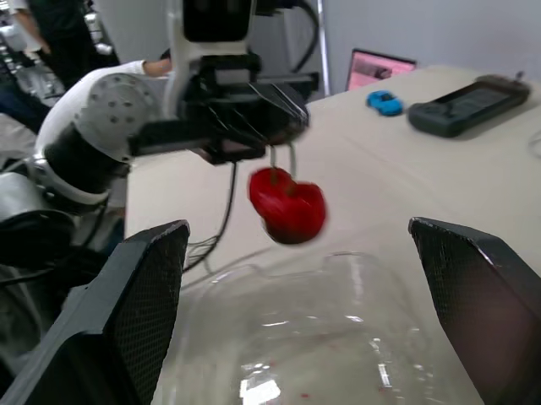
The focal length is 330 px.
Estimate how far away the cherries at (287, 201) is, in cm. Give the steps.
Real size ~ 3.8 cm
Edge pixels: (266, 168), (312, 239)
Size in the image = sqrt((312 - 266)**2 + (239 - 168)**2) = 85 px
Distance = focal length * real size / size in the image = 330 * 3.8 / 85 = 14.8 cm
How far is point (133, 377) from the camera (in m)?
0.062
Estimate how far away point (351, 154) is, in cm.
51.6
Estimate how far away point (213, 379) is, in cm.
27.2
